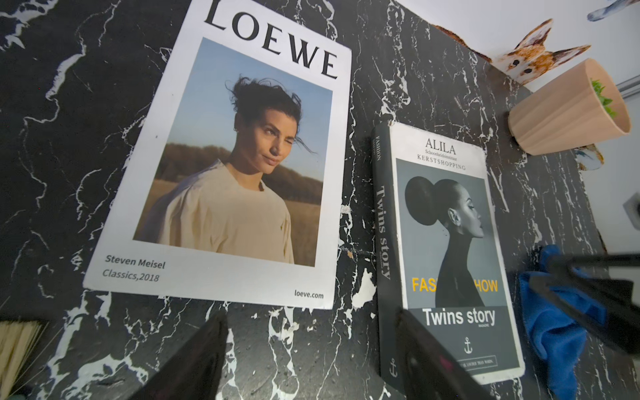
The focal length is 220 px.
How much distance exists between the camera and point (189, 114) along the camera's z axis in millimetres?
216

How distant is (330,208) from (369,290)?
99 millimetres

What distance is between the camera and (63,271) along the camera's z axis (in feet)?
0.53

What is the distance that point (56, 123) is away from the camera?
0.18 metres

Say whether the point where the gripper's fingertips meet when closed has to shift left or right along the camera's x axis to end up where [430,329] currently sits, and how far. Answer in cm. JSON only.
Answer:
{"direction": "right", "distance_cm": 11.5}

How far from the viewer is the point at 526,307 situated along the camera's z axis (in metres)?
0.34

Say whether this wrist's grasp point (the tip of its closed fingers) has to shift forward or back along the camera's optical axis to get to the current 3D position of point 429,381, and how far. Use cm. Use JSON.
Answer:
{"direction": "back", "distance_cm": 1.8}

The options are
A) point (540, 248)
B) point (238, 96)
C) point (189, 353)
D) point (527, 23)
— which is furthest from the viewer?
point (527, 23)

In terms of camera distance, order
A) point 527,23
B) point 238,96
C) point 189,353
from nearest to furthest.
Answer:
point 189,353 < point 238,96 < point 527,23

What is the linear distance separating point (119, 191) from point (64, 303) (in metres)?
0.08

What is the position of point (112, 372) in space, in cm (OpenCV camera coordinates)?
(-14.2, 11.7, 15.7)

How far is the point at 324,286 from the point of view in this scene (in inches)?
8.70

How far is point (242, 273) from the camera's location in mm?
201

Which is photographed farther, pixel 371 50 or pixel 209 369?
pixel 371 50

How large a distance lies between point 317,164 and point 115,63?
0.21 m

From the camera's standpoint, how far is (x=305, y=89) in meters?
0.27

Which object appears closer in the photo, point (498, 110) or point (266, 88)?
point (266, 88)

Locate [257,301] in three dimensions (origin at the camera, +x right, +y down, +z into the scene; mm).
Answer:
(-51, 89, 203)

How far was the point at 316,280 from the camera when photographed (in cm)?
21.9

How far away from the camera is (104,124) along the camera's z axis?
0.19m

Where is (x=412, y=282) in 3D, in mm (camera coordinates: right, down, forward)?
(99, 81, 225)

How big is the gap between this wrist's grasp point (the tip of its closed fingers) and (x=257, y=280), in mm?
123

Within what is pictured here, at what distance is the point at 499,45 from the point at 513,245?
41.0 centimetres

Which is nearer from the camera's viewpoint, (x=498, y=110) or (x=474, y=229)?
(x=474, y=229)

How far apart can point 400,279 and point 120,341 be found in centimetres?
23.6

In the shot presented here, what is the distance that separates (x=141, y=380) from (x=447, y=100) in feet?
1.71

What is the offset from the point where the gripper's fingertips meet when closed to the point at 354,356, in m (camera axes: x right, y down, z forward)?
(0.042, 0.104, 0.134)
